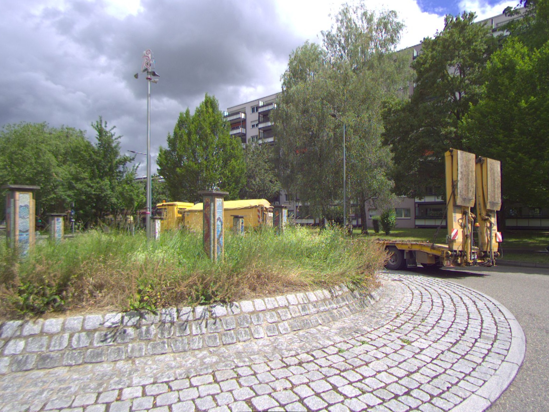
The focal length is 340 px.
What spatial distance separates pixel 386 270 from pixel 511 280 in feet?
10.4

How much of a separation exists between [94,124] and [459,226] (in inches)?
1821

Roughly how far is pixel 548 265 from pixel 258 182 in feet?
139

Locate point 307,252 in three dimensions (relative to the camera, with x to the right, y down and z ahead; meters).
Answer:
(0.65, 0.88, 6.58)

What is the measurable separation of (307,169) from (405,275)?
19.2 meters

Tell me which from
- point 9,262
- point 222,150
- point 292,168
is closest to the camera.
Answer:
point 9,262

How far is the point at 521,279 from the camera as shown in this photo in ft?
29.7

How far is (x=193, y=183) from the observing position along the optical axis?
24075 millimetres

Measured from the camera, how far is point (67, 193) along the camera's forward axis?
42615 millimetres

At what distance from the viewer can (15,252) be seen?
3.56 metres

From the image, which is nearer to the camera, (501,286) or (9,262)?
(9,262)

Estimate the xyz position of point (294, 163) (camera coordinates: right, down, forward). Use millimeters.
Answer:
(1658, -3321, 27559)

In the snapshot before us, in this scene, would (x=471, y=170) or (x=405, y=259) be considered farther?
(x=405, y=259)

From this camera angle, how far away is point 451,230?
933 cm

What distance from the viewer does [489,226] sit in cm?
1002

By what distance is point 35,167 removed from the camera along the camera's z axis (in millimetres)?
57162

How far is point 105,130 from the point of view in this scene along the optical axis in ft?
145

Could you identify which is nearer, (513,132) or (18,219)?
(18,219)

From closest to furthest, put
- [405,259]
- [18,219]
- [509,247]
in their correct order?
[18,219] → [405,259] → [509,247]

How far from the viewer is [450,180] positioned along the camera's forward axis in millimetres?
9465

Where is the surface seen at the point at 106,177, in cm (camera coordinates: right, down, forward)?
(-2316, -372, 4676)

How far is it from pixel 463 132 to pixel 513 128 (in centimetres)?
338

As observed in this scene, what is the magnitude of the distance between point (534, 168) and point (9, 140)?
79002mm
